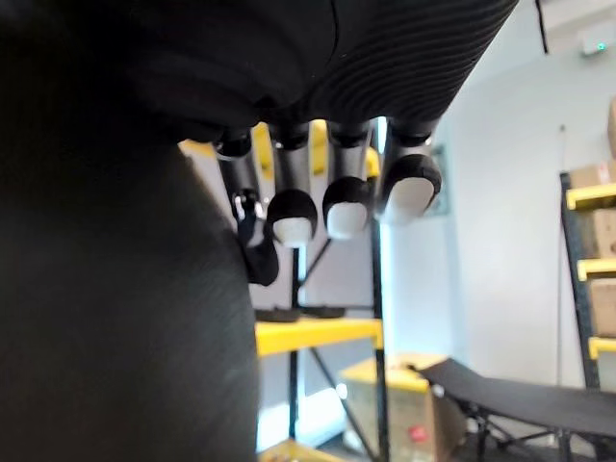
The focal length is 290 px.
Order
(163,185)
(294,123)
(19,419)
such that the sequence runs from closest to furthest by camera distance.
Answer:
1. (19,419)
2. (163,185)
3. (294,123)

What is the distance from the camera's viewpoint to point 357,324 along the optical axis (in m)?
1.041

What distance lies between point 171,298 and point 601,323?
1973mm

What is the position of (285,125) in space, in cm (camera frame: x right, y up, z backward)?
(-0.5, 3.8, -9.5)

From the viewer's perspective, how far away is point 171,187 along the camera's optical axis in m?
0.068

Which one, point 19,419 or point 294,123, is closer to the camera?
point 19,419

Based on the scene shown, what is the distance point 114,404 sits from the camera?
0.053 m

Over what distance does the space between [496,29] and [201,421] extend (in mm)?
110

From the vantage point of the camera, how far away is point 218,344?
73mm

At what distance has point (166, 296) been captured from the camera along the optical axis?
0.064m

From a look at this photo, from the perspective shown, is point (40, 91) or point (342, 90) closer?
point (40, 91)

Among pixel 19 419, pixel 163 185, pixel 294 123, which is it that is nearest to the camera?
pixel 19 419

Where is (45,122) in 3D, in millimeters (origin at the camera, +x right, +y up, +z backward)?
(-45, 21, -51)

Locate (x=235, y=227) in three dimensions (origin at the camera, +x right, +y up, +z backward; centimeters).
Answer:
(-2.6, 0.6, -11.5)

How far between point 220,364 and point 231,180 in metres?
0.068

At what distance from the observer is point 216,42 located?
52mm

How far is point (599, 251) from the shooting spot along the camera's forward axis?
139.2 cm

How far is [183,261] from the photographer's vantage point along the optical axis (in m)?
0.067

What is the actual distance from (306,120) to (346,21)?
37 millimetres

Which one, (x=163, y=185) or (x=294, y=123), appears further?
(x=294, y=123)

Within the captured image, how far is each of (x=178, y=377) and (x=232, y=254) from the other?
3.3 cm

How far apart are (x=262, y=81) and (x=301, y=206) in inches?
2.39

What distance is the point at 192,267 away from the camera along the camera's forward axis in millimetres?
69
